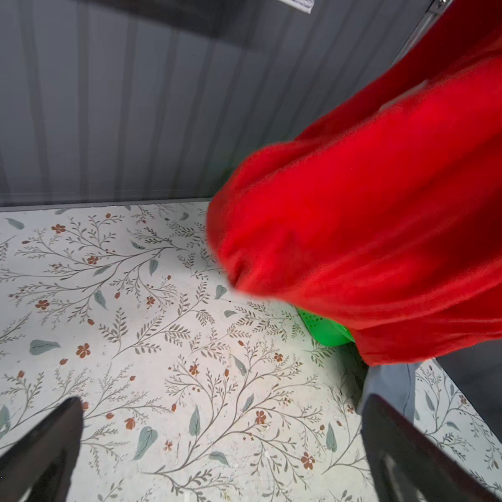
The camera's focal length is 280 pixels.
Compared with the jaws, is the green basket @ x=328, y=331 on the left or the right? Right, I think.
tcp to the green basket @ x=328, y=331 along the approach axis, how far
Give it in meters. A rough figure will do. Around 0.28 meters to go.
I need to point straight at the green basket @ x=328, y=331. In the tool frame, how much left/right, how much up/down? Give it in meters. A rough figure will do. It's 0.17 meters right and 0.22 meters down.
